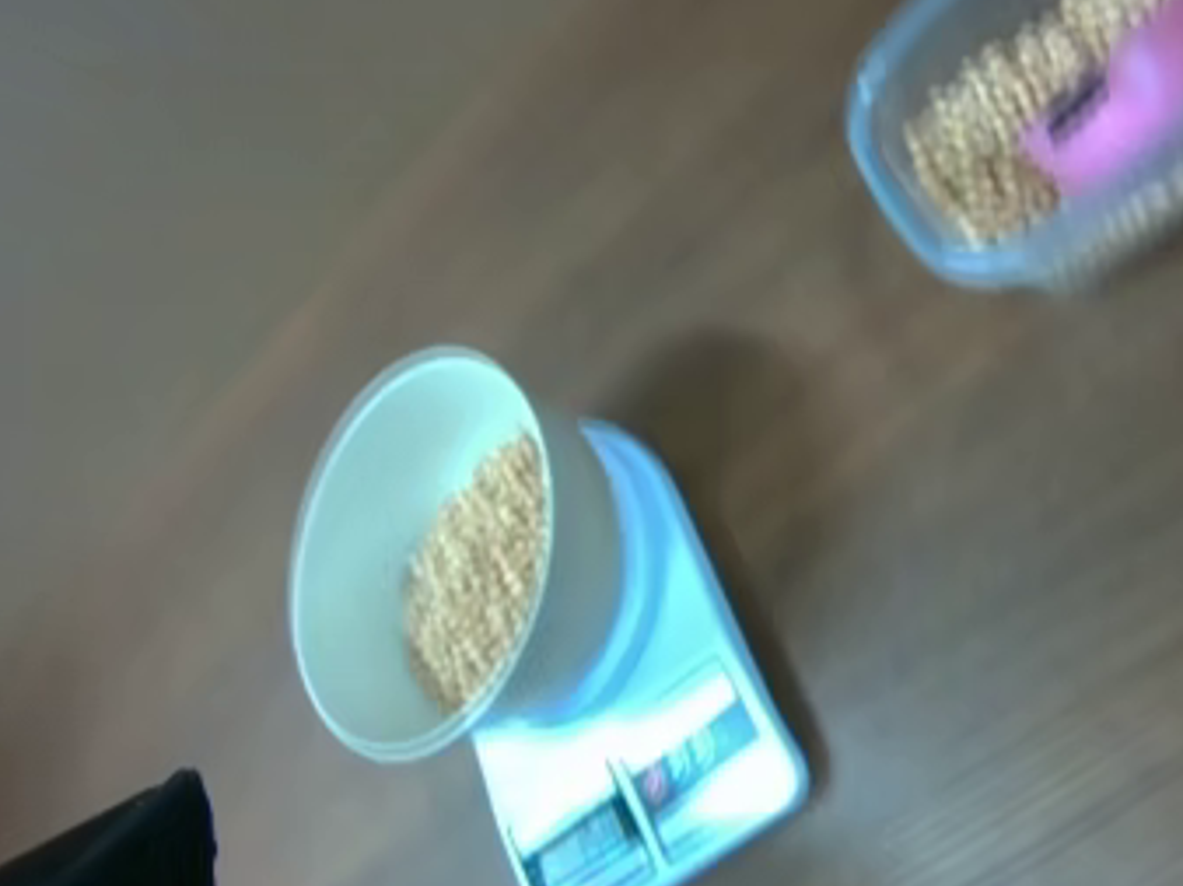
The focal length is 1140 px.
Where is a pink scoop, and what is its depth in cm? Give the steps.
Pixel: (1111, 120)
Endpoints: (1108, 67), (1168, 131)
Size in pixels = √((1168 - 1108)² + (131 - 67)²) = 88 px
True size ≈ 2.7 cm
Depth = focal length · true size / size in pixels = 1140 · 2.7 / 88 = 35.0 cm
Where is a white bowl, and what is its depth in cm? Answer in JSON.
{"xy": [442, 404], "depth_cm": 50.8}
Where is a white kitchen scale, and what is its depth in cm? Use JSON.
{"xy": [638, 782], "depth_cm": 47.3}
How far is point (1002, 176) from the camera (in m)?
0.42
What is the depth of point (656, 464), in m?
0.51
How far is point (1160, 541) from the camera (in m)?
0.39
